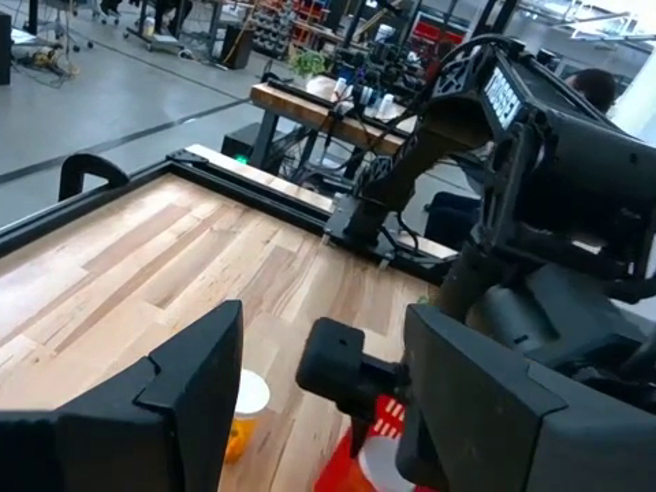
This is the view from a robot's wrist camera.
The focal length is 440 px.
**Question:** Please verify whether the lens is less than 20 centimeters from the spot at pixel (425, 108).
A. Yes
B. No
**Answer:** B. No

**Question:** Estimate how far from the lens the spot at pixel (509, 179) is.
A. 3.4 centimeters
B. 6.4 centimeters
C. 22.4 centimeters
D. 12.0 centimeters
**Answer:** C. 22.4 centimeters

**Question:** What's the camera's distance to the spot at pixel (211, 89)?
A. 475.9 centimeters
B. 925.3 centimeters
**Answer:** A. 475.9 centimeters

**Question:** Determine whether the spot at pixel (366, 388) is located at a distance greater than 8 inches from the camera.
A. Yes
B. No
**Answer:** A. Yes

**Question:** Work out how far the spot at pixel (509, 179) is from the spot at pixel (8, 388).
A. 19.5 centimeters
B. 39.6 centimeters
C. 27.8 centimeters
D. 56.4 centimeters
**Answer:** B. 39.6 centimeters

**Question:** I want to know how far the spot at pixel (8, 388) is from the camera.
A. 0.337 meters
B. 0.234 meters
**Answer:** A. 0.337 meters

